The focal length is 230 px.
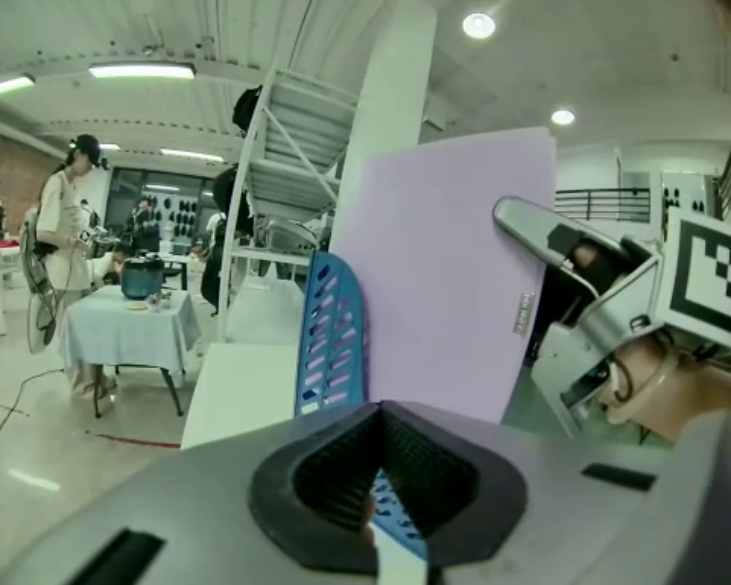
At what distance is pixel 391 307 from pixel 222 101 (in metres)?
3.787

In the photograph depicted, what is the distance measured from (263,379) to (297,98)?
1.326 meters

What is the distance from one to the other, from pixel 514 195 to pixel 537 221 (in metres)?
0.037

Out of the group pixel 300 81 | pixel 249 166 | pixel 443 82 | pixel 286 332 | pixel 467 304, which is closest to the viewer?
pixel 467 304

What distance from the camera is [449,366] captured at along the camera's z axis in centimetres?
17.2

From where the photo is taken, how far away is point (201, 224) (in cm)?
486.4

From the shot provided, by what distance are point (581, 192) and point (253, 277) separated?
7110mm

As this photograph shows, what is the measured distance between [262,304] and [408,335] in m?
1.703

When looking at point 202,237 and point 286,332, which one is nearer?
point 286,332

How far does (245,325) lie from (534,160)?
4.662 feet

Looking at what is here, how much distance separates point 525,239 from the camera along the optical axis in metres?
0.139

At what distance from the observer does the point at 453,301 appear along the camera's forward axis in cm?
19.0

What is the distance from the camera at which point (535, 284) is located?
0.143 meters

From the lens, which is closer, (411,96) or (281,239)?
(411,96)

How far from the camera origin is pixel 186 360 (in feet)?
3.687

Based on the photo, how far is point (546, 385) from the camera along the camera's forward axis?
124 millimetres

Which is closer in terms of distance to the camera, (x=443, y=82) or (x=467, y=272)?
(x=467, y=272)

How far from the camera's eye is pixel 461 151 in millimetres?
187

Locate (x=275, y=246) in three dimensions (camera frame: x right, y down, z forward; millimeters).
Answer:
(-646, -325, 1576)

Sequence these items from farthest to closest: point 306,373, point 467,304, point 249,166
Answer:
1. point 249,166
2. point 306,373
3. point 467,304

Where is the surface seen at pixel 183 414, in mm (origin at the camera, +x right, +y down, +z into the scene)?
(-1175, 785, 1166)

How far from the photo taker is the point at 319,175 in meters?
0.996

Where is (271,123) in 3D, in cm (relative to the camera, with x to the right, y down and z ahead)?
(-63.1, -110.6, 124.7)
